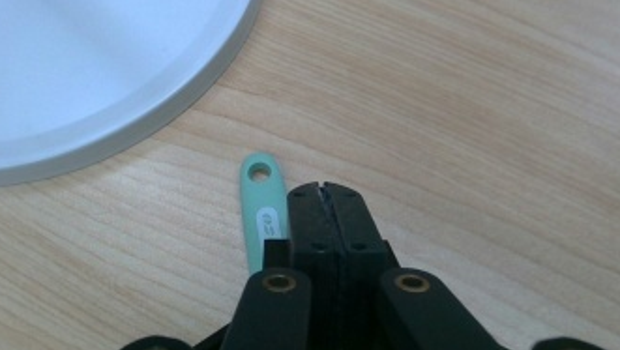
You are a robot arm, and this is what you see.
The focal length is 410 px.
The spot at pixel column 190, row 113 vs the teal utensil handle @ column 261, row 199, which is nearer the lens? The teal utensil handle @ column 261, row 199
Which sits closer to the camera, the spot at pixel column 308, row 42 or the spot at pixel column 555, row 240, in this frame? The spot at pixel column 555, row 240
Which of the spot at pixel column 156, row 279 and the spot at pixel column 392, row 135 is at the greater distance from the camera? The spot at pixel column 392, row 135
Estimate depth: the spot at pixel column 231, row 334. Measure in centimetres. 5.7 centimetres
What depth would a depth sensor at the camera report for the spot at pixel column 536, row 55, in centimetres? 17.1 centimetres
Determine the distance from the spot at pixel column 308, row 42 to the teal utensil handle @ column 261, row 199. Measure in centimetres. 7.6 centimetres
